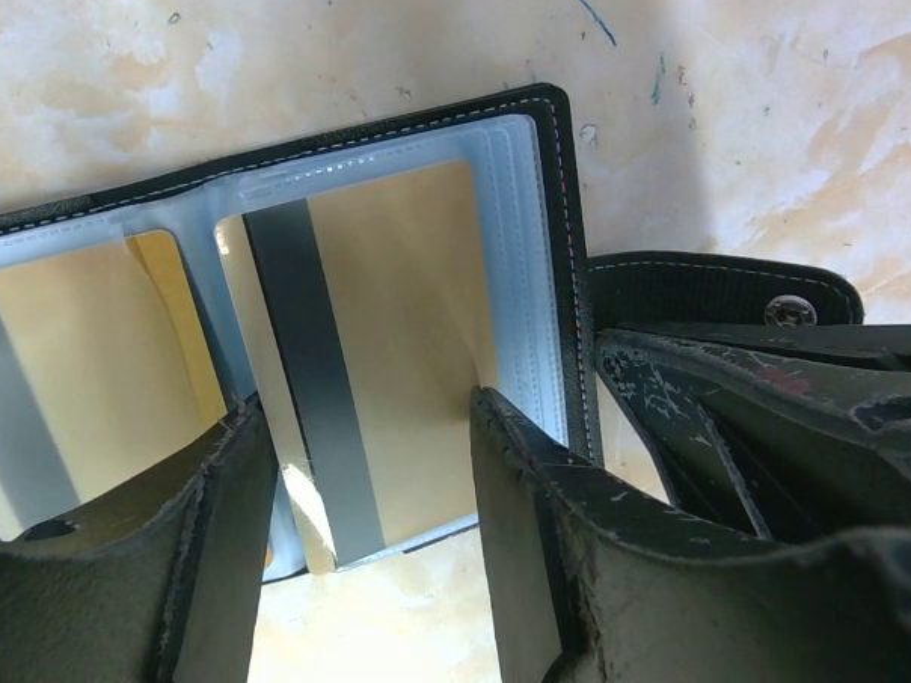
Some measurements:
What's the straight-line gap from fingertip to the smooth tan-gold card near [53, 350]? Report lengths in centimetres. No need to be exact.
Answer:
around 7 cm
